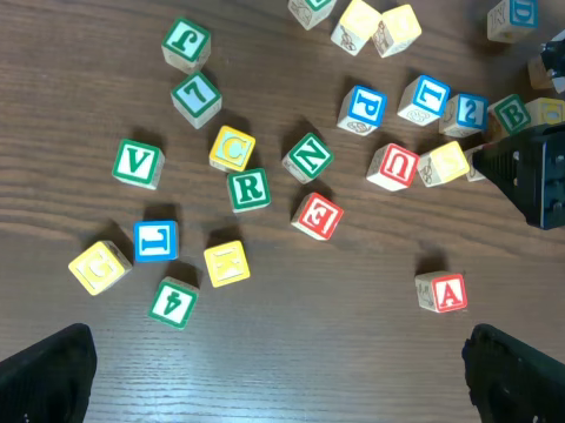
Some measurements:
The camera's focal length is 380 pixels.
From the lens, the cube at 427,93 is about 33.8 cm away.
The breadth of the cube at 427,93 is about 3.9 cm.
The true width of the green block at 246,182 is 3.1 cm.
